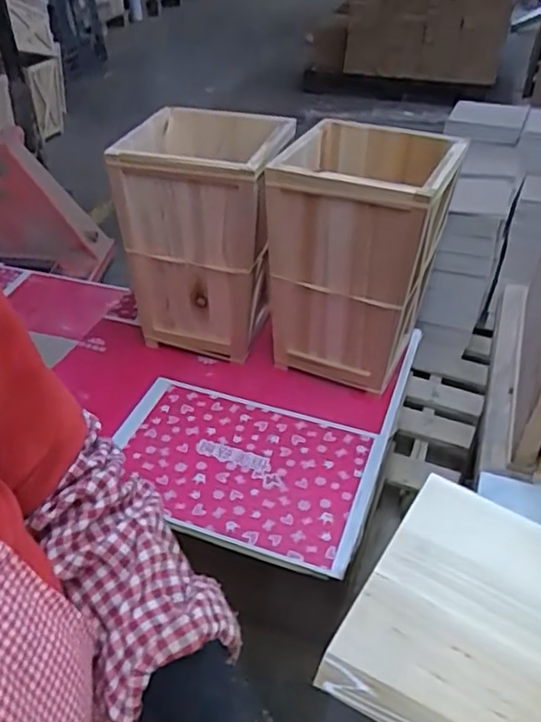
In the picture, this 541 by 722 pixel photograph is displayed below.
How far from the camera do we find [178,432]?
1.028 m

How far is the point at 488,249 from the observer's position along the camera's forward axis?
1.525 meters

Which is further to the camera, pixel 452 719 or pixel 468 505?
pixel 468 505

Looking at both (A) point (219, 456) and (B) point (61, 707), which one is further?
(A) point (219, 456)

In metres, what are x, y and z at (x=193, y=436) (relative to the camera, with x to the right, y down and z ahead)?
(-0.129, 0.125, 1.022)

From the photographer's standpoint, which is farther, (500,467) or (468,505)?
(500,467)

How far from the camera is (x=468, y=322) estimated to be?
1664 millimetres

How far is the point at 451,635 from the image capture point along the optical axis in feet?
1.486

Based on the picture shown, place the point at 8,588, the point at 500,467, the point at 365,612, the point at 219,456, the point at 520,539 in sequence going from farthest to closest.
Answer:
the point at 219,456
the point at 500,467
the point at 520,539
the point at 365,612
the point at 8,588

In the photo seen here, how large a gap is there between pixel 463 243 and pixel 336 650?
1261mm

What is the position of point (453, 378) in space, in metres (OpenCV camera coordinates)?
(0.491, 0.050, 1.728)

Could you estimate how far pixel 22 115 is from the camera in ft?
7.253

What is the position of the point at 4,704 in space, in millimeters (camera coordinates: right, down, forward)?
(-94, 122, 209)

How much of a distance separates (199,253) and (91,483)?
28.39 inches

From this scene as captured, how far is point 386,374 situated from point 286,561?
387 millimetres

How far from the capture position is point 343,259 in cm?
97.5

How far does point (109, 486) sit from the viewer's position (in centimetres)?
35.2

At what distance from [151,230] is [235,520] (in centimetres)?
48.8

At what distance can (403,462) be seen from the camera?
1447 millimetres

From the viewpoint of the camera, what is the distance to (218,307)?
1.102 m

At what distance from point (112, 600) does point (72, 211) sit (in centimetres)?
205.8

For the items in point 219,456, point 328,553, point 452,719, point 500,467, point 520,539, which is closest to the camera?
point 452,719

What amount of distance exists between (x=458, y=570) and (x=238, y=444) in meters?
0.551
